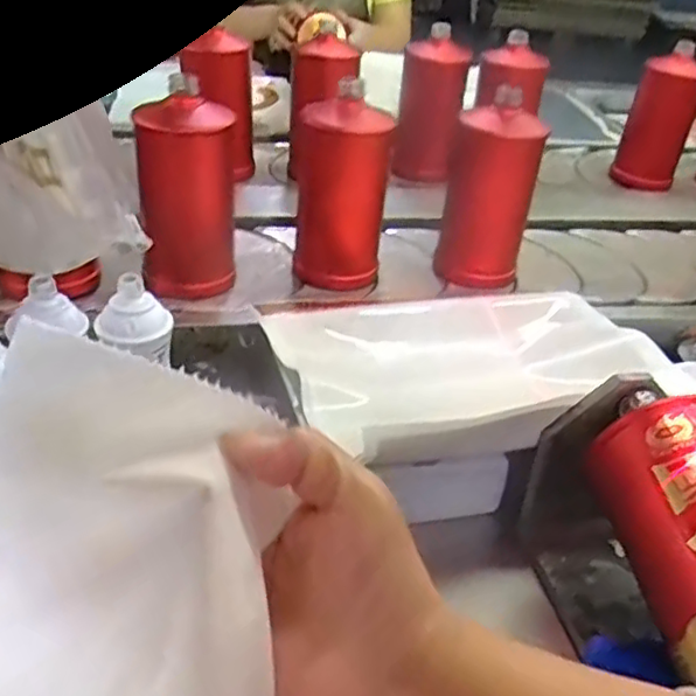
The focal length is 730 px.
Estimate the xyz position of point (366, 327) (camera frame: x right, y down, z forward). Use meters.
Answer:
(0.015, -0.017, 0.596)

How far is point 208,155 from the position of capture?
2.102 ft

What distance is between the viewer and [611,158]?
1074 mm

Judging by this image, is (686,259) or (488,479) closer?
(488,479)

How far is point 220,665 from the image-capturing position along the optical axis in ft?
0.761

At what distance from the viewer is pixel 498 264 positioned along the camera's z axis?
76.4cm

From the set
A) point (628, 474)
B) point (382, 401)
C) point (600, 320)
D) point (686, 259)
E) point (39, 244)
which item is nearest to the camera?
point (628, 474)

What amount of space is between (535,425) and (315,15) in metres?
1.074

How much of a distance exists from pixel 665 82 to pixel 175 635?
3.439ft

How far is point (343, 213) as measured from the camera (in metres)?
0.688

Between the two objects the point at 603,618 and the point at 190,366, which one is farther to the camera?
the point at 190,366

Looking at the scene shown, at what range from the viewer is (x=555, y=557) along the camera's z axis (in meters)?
0.478

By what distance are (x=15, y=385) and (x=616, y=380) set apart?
0.349 m

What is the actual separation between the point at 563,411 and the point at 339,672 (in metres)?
0.262

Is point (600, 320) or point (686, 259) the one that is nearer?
point (600, 320)

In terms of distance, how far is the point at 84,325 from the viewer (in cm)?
54.0

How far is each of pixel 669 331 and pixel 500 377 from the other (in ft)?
0.832

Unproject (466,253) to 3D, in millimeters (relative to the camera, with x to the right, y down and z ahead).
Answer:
(125, -99, 764)

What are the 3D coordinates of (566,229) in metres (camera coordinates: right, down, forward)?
(0.281, -0.152, 0.935)

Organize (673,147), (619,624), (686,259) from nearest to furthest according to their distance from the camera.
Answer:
1. (619,624)
2. (686,259)
3. (673,147)

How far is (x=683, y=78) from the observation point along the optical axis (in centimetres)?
101.3

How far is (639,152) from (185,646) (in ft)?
3.385

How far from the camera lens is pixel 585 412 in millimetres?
443
